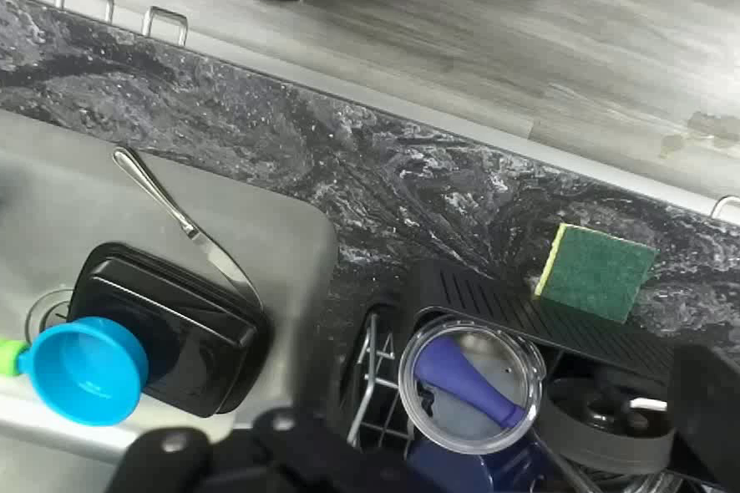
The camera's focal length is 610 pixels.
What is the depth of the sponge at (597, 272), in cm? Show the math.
Actual span ≈ 8.4 cm
Opposite edges: (548, 256), (640, 287)
Apparent span = √((640 - 548)² + (287 - 256)²) = 97 px
Distance from the camera = focal length × actual span / apparent span = 610 × 8.4 / 97 = 52.8 cm
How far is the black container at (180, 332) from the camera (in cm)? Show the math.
Actual span ≈ 21.1 cm
Opposite edges: (75, 288), (257, 375)
Apparent span = √((257 - 75)² + (375 - 288)²) = 202 px
Distance from the camera = focal length × actual span / apparent span = 610 × 21.1 / 202 = 63.7 cm
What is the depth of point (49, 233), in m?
0.66
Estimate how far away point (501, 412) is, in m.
0.37
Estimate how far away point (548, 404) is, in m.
0.36
